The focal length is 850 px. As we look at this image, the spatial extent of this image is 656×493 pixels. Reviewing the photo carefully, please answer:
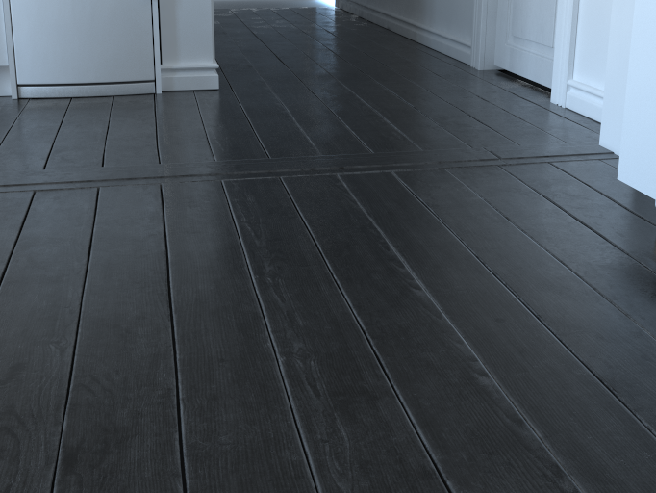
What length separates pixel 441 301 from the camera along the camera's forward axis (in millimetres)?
1723

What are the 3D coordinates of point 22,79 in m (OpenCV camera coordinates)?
(-1.29, -0.70, 3.51)

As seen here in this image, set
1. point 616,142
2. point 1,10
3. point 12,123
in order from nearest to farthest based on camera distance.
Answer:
point 616,142
point 12,123
point 1,10

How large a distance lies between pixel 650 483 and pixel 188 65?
9.57 ft

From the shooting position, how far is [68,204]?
226 cm

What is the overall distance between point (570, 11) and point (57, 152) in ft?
6.65

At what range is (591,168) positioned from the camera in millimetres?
2607

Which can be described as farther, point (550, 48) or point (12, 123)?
point (550, 48)

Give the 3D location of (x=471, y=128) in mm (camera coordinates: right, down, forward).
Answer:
(528, -433, 3089)

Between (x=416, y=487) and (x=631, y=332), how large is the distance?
24.9 inches

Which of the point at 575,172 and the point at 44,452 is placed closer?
the point at 44,452

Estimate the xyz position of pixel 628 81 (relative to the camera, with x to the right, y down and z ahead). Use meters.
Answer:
(0.72, -0.39, 2.00)

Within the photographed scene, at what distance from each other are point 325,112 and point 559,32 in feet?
3.33

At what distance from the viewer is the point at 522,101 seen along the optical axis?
11.6 ft

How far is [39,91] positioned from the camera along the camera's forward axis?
3.54 meters

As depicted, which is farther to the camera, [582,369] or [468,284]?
[468,284]

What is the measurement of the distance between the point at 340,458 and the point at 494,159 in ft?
5.39

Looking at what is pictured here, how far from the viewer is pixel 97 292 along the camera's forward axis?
1.75 m

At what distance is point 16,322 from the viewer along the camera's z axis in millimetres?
1621

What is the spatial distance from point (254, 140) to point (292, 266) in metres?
1.12

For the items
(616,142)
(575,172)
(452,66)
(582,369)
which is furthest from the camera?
(452,66)

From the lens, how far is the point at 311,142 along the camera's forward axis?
2.88 meters

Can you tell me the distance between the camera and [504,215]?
2.21m
